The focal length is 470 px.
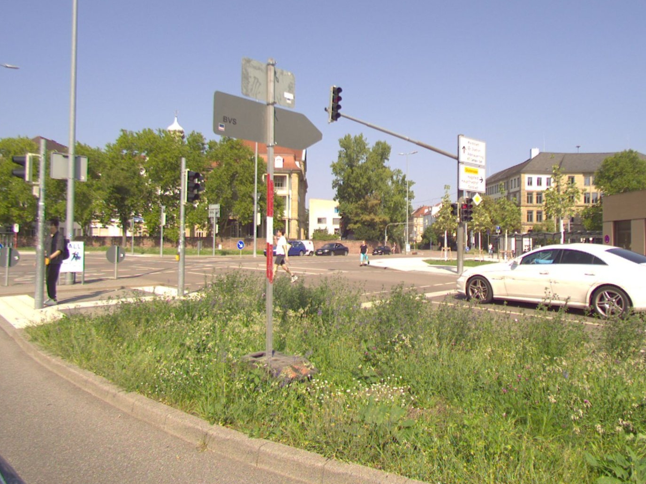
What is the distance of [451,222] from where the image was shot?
36.4m

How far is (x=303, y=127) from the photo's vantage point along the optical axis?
14.7ft

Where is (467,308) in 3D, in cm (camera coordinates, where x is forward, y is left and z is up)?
(993, -313, -139)

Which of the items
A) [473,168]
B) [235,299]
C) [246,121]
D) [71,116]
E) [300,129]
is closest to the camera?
[246,121]

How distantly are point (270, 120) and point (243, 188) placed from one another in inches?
2771

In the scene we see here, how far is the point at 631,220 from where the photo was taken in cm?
2773

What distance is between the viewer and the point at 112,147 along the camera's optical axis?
76147mm

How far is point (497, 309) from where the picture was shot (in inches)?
382

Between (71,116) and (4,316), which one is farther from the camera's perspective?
(71,116)

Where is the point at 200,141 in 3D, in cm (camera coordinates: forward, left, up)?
(7680, 1948, 1574)

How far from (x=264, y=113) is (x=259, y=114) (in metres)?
0.05

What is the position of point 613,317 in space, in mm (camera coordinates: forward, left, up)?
(8279, -5378, -1369)

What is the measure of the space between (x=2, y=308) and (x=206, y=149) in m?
69.5

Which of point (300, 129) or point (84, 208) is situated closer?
point (300, 129)

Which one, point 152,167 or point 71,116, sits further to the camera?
point 152,167

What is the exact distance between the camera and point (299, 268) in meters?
24.2

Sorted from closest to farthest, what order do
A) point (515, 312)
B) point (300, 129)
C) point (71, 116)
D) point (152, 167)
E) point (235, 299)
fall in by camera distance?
point (300, 129), point (235, 299), point (515, 312), point (71, 116), point (152, 167)

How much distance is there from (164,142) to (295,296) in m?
71.3

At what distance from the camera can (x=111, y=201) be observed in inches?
2230

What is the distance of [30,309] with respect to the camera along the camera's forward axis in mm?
10287

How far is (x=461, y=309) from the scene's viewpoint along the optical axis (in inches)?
388

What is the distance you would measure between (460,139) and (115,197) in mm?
47067

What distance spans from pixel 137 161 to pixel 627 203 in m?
66.2
